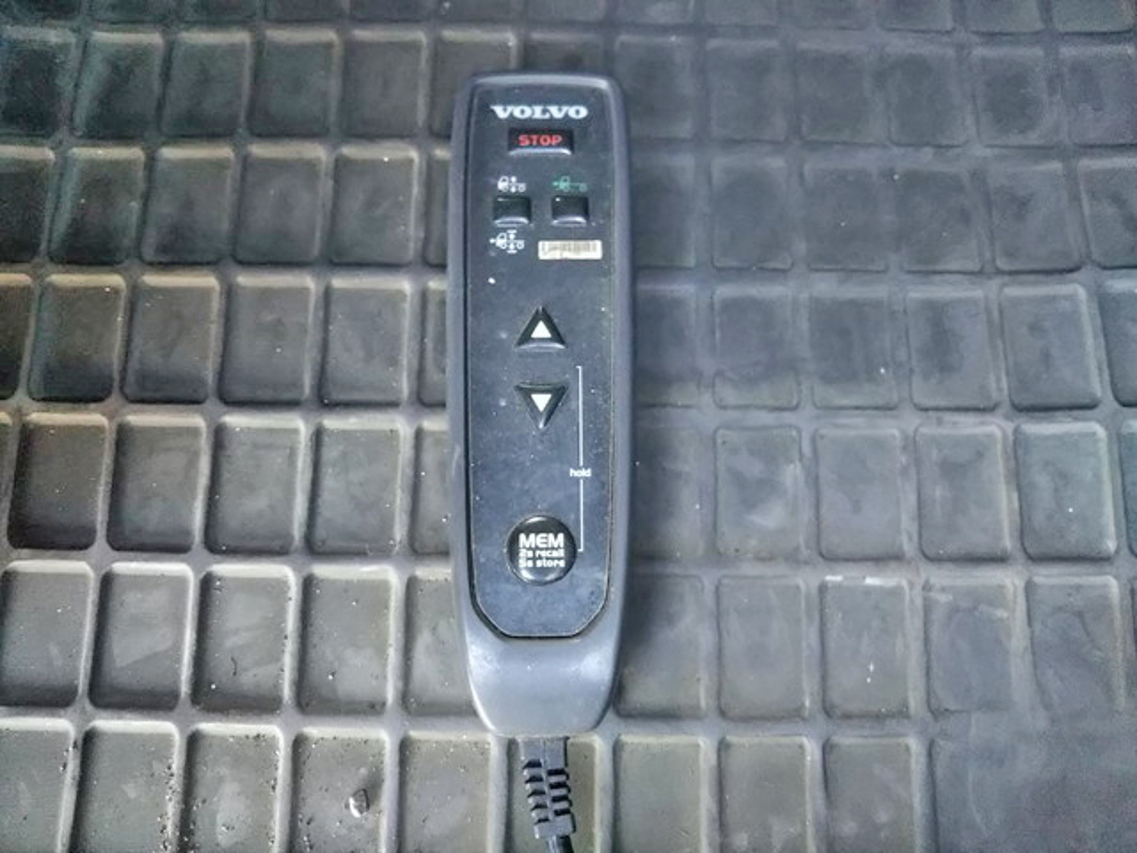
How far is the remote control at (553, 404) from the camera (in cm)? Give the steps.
Opposite edges: (541, 73), (541, 739)
Real span across the view ≈ 19.7 cm
Span in pixels = 739 - 73 = 666 px
Focal length ≈ 980 px
Depth = focal length × real span / span in pixels = 980 × 19.7 / 666 = 29.0 cm
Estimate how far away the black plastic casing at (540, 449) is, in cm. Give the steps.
Opposite edges: (540, 74), (540, 737)
Real span across the view ≈ 19.7 cm
Span in pixels = 737 - 74 = 663 px
Depth = focal length × real span / span in pixels = 980 × 19.7 / 663 = 29.1 cm
